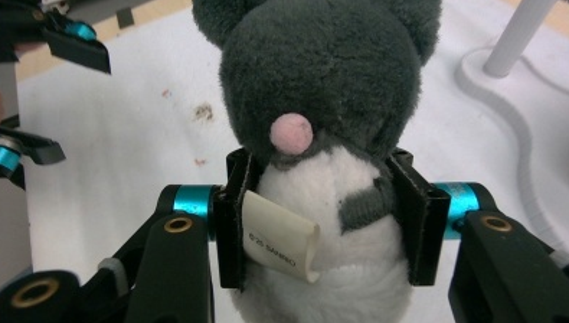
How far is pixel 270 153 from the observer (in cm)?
7.8

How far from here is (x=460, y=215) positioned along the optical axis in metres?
0.08

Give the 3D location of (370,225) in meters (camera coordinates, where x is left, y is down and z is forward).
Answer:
(-0.021, 0.015, 0.076)

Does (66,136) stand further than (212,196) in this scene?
Yes

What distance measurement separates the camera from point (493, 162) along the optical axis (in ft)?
0.77

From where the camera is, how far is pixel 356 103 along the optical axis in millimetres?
67

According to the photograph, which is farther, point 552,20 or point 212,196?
point 552,20

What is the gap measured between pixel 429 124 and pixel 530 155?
0.07m

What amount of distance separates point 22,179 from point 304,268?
331 millimetres

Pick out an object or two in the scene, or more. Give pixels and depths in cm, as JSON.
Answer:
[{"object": "grey plush mouse", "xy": [317, 94], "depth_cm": 6.7}]

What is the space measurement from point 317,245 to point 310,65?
0.04 metres

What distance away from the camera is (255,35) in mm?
70

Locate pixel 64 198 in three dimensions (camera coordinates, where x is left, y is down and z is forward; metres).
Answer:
(0.189, 0.031, 0.266)

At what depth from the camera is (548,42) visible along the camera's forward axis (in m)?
0.29

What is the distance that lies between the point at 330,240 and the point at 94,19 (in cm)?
185.4

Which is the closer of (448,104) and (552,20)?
(448,104)

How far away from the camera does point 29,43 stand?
0.21 meters

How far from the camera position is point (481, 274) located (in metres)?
0.06
